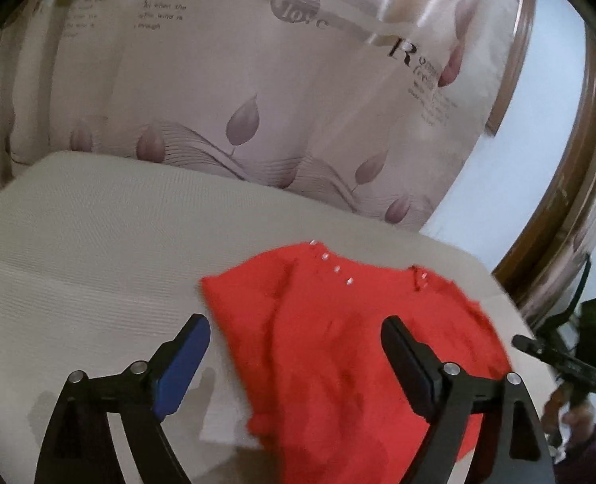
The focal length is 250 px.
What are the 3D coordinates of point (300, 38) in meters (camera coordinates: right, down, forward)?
(0.006, -0.309, 0.279)

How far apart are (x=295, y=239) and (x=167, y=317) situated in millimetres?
200

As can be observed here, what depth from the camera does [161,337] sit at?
15.4 cm

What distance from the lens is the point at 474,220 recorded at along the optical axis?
1.894ft

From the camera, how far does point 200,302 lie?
0.20 metres

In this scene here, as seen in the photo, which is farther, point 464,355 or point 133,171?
point 133,171

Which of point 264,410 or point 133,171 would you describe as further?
point 133,171

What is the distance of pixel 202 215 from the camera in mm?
298

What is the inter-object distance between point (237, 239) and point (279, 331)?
14.5 centimetres

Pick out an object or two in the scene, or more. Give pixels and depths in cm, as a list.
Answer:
- pink curtain [252,99]: 33.9 cm
- small red garment [333,350]: 18.1 cm

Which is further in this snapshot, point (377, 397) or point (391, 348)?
point (377, 397)

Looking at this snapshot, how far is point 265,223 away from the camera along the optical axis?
335mm

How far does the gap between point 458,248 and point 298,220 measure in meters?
0.54

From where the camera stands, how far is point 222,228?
0.29 meters

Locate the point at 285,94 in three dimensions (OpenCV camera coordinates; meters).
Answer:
(-0.020, -0.236, 0.342)

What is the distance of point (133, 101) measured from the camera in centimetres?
27.9

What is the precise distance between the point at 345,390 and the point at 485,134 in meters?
0.61

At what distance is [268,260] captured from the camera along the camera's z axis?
252mm
